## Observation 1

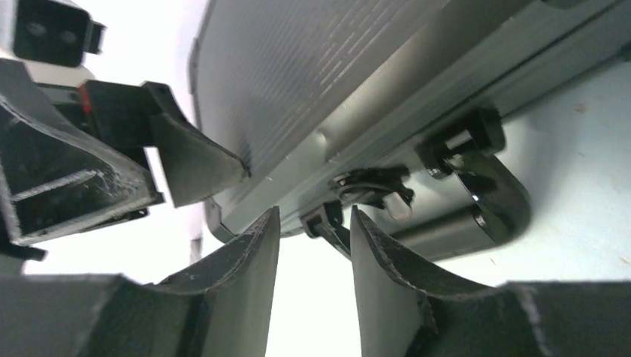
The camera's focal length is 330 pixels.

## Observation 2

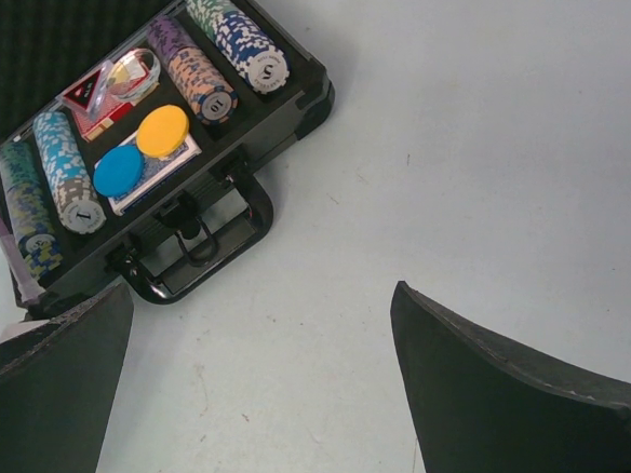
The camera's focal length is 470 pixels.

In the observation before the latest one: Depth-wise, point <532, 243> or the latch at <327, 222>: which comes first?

Point <532, 243>.

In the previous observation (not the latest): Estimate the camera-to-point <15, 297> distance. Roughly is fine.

~33 mm.

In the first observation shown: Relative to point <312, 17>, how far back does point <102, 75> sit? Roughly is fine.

~386 mm.

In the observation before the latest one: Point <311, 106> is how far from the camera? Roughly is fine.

~151 mm.

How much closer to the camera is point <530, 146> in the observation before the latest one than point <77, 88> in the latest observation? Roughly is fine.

289 mm.

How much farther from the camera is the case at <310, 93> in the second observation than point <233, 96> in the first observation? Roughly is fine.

138 mm.

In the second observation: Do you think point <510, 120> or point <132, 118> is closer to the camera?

Point <510, 120>.

